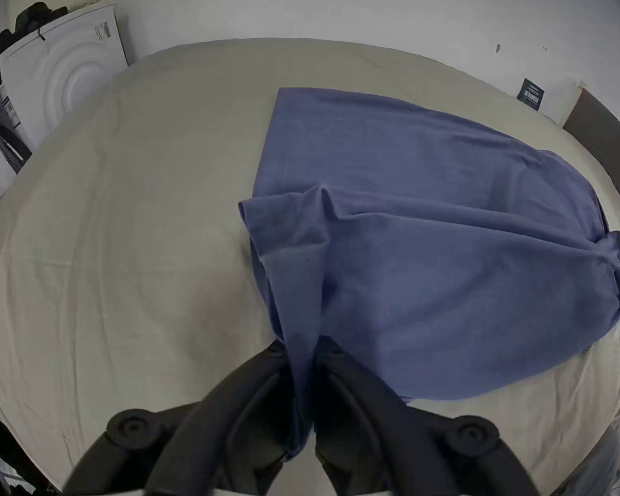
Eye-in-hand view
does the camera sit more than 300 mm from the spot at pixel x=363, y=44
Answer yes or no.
Yes.
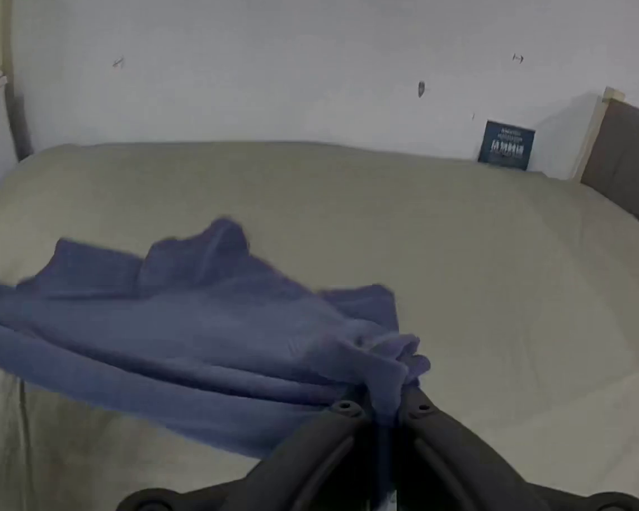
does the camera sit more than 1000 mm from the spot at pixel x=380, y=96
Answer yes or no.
No.
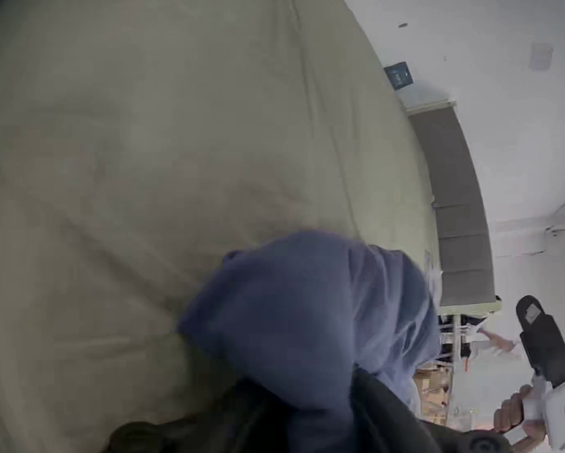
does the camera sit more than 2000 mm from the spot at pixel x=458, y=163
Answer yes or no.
No.
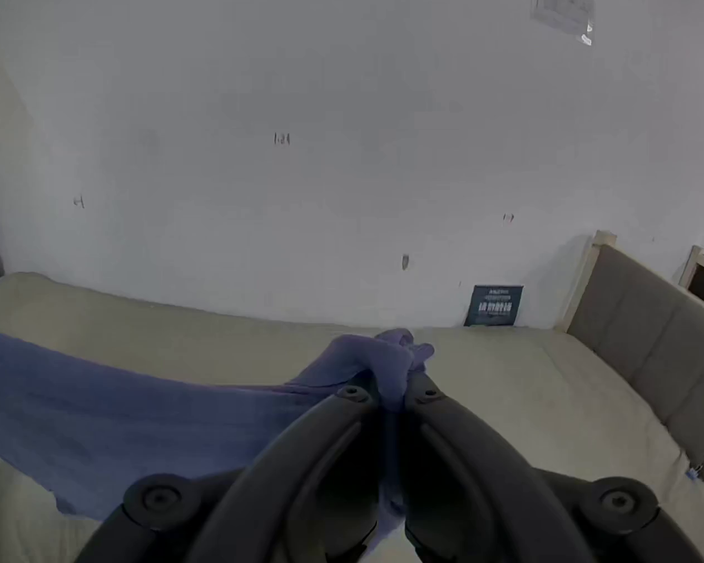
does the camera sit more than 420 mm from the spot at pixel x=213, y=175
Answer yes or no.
Yes.
